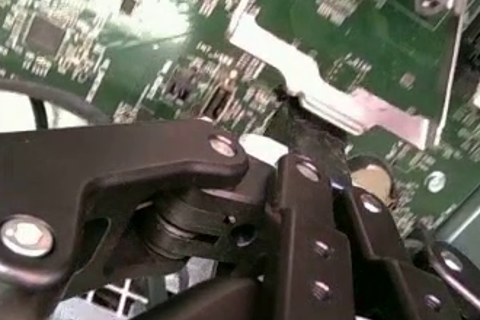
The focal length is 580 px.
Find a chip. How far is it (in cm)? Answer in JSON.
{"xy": [44, 40], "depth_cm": 19.0}
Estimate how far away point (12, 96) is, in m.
0.215
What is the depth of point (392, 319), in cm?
9.3
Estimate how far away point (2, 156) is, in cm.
8.1
